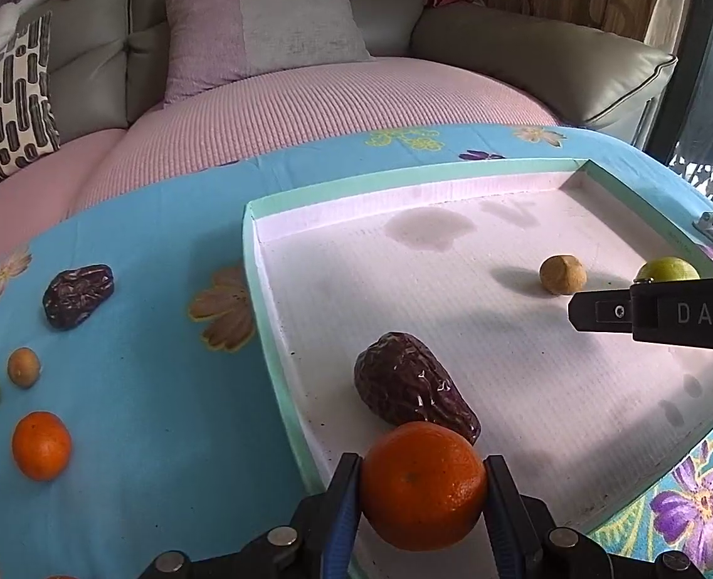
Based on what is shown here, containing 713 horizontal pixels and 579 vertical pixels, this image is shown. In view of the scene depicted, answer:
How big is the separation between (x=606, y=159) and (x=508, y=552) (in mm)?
459

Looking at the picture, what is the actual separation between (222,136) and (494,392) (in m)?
0.42

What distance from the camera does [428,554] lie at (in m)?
0.11

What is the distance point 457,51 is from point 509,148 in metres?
0.53

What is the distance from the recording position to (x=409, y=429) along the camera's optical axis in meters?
0.10

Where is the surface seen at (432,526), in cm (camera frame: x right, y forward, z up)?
(1.8, 8.5, -6.1)

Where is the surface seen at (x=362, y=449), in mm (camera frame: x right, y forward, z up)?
(1, 142, -63)

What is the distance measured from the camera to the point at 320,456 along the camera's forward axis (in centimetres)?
13.9

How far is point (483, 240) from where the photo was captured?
0.24m

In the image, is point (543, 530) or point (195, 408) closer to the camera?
point (543, 530)

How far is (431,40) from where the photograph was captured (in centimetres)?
79.3

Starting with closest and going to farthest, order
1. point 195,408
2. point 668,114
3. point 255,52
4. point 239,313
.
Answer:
point 195,408
point 239,313
point 255,52
point 668,114

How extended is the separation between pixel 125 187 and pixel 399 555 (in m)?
0.46

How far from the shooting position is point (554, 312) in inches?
7.53

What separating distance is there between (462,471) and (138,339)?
0.19 meters

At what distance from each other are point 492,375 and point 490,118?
1.472 feet

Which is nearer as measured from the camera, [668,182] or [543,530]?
[543,530]

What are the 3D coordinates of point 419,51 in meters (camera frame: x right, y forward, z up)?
(0.127, 0.822, 0.603)

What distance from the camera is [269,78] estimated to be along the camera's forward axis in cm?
60.7

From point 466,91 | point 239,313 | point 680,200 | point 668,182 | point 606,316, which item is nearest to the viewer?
point 606,316

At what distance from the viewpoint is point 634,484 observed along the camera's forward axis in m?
0.12

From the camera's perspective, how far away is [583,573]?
0.157ft

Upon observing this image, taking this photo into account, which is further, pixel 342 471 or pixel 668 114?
pixel 668 114
